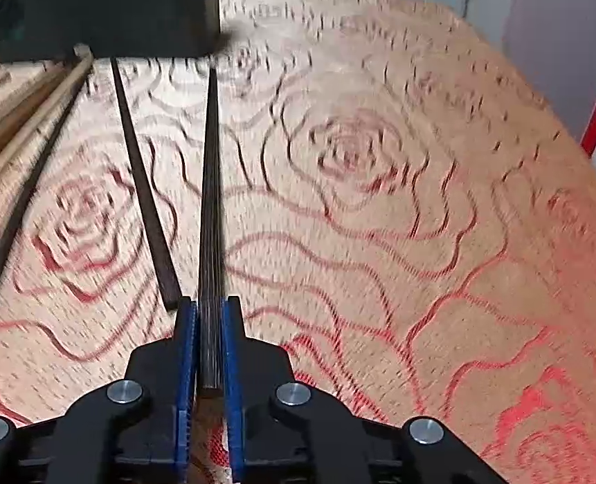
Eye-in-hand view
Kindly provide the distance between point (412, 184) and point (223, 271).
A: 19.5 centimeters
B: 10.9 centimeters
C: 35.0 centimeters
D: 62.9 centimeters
B
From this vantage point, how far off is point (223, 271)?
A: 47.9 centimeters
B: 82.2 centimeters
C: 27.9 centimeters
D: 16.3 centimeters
D
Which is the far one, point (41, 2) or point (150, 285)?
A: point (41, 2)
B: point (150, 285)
A
